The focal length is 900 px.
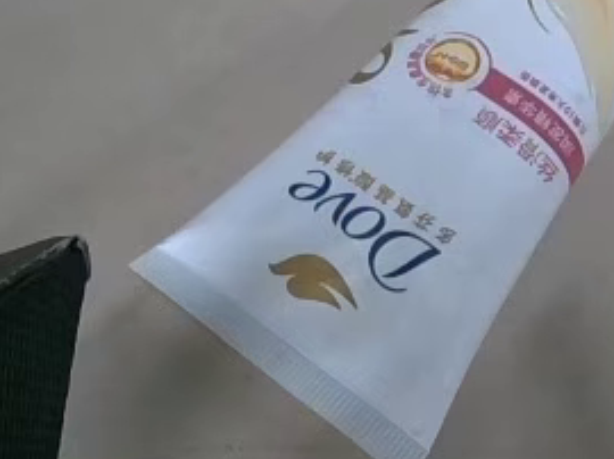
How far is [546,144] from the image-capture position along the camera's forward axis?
155 mm

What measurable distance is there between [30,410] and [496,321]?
0.09 meters

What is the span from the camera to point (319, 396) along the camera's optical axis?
135 millimetres

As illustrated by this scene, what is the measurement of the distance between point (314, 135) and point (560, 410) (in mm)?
60

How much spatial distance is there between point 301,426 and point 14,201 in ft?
0.20

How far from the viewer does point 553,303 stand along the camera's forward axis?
158 millimetres

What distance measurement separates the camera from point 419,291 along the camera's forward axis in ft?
0.46

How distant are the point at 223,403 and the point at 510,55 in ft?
0.26

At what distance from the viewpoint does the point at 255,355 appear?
5.40 inches

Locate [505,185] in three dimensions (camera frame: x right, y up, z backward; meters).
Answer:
(0.033, 0.007, -0.150)

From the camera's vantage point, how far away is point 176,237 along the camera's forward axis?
0.15m

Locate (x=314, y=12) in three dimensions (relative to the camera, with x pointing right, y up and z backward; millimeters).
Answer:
(2, 46, -187)

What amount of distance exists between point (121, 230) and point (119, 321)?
0.056 feet

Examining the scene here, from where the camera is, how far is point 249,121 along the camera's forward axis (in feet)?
0.56

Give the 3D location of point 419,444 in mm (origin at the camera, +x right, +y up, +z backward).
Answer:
(17, -33, -137)

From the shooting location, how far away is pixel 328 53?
18.2cm

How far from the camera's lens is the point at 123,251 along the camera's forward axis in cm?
15.1

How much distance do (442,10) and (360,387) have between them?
76mm
